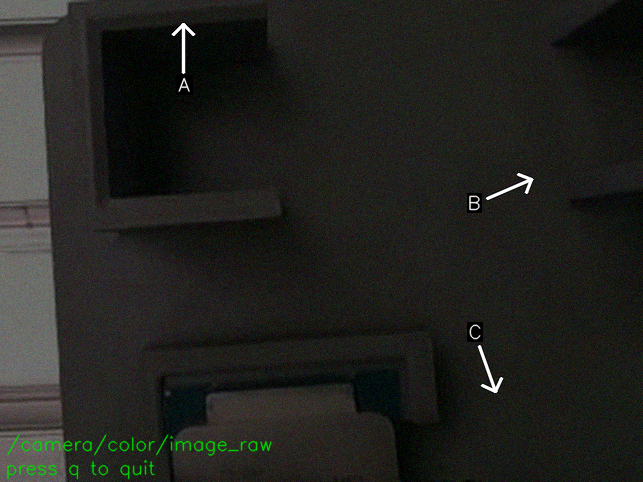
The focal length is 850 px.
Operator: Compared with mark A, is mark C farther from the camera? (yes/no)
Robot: yes
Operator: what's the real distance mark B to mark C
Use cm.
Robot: 4.5 cm
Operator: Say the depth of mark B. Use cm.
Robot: 18.1 cm
